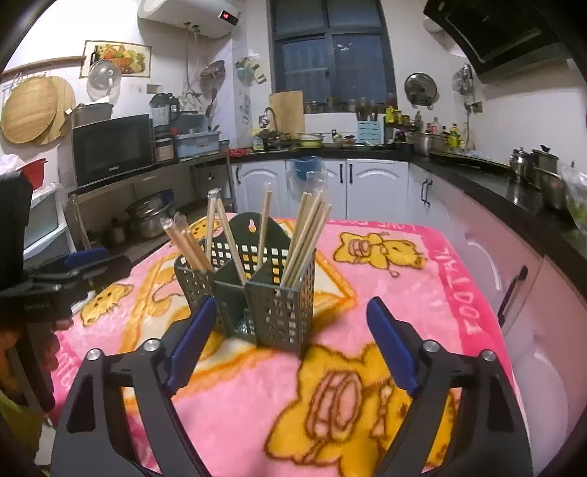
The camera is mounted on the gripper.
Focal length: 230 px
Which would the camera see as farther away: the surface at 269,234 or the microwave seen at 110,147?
The microwave seen at 110,147, I'd say.
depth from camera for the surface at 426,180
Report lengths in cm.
Approximately 90.1 centimetres.
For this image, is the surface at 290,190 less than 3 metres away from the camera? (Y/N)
Y
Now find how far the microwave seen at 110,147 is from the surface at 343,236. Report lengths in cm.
About 97.5 centimetres apart.
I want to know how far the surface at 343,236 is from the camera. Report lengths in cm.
Approximately 57.1 centimetres.
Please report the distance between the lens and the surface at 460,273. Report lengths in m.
About 0.359 metres from the camera.
